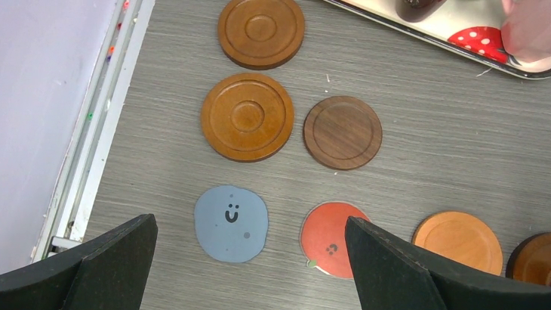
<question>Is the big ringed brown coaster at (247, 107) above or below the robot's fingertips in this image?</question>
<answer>Above.</answer>
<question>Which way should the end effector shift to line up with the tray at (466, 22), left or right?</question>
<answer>Right.</answer>
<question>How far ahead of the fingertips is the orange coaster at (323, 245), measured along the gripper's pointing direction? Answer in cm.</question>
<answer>9.2 cm.</answer>
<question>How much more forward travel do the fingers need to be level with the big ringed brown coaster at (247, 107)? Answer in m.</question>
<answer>0.233 m.</answer>
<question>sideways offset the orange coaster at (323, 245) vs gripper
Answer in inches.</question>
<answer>3.0 in right.</answer>
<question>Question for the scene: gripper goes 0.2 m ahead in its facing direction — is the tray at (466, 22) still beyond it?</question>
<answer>Yes.</answer>
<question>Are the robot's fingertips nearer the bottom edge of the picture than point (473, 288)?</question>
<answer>No.</answer>
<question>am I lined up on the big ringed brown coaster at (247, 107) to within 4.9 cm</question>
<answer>No.</answer>
